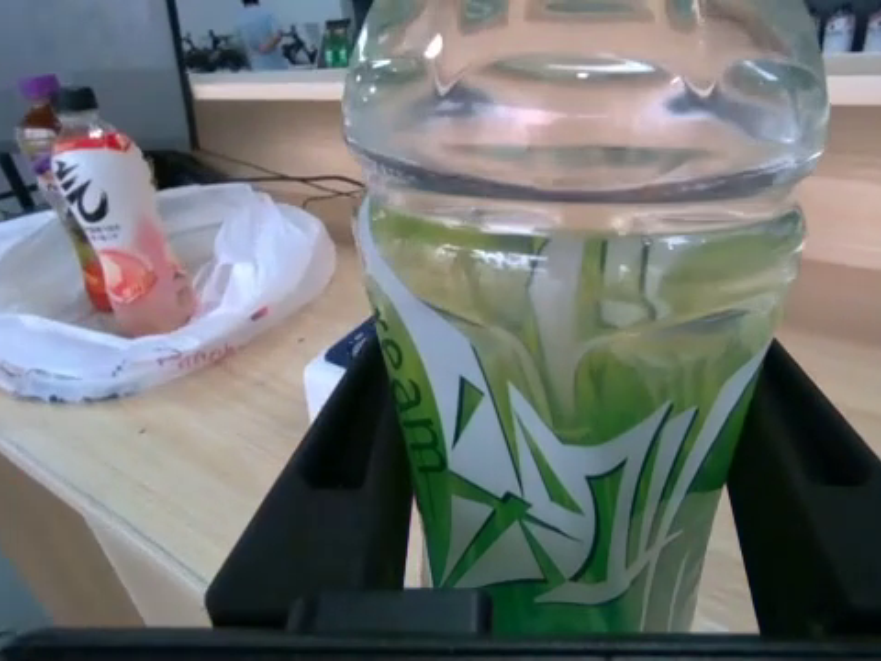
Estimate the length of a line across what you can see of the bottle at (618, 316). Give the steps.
Real size: about 5.5 cm
Edges: (377, 316), (775, 316)
Size in pixels = 775 - 377 = 398 px
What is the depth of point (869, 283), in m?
0.505
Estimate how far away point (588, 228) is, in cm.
7.1
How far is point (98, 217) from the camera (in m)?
0.488
